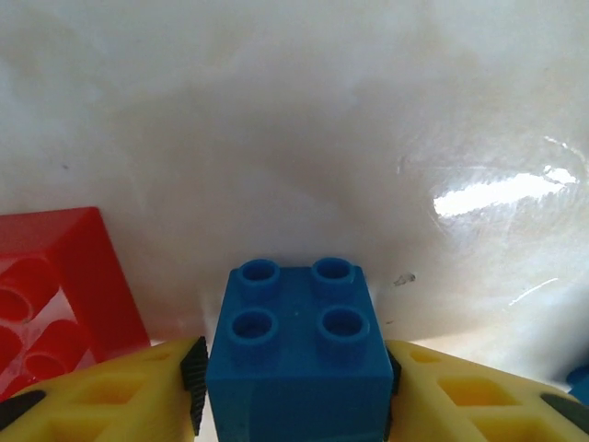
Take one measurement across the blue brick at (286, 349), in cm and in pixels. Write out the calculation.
Real size ≈ 3.3 cm
Edge pixels: (212, 349), (386, 349)
Apparent size = 386 - 212 = 174 px
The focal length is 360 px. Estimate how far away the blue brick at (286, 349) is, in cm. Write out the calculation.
Distance = focal length × real size / apparent size = 360 × 3.3 / 174 = 6.8 cm
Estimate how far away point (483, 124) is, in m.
0.07
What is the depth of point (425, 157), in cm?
7.5
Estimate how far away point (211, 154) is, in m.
0.07
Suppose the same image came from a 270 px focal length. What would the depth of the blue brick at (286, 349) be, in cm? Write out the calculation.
Distance = focal length × real size / apparent size = 270 × 3.3 / 174 = 5.1 cm
